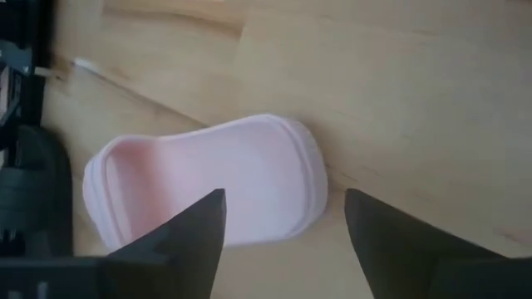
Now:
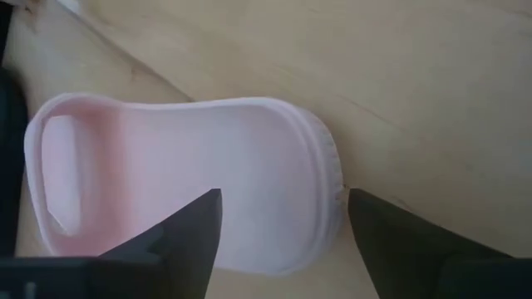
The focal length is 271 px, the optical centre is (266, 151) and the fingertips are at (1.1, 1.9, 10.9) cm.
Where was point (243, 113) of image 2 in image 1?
[246, 130]
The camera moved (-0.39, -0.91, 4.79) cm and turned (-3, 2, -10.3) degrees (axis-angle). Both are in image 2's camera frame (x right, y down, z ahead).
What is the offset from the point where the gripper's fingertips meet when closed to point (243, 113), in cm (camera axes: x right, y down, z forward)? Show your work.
In image 1: (246, 130)
Lens distortion: small
Without the rotation = (246, 130) rotated by (3, -2, 10.3) degrees = (242, 112)
Parallax in x = 242 - 243 = -1 px, too small to triangulate
Depth: about 12.5 cm
Right of the camera = (x - centre x) * depth / focal length = (243 - 266) * 12.5 / 271 = -1.1 cm
Down from the camera = (y - centre y) * depth / focal length = (113 - 151) * 12.5 / 271 = -1.8 cm
Offset = (right, down, depth) - fingertips = (-1.1, -1.8, 12.5) - (1.1, 1.9, 10.9) = (-2.2, -3.7, 1.6) cm
Between the fingers? no
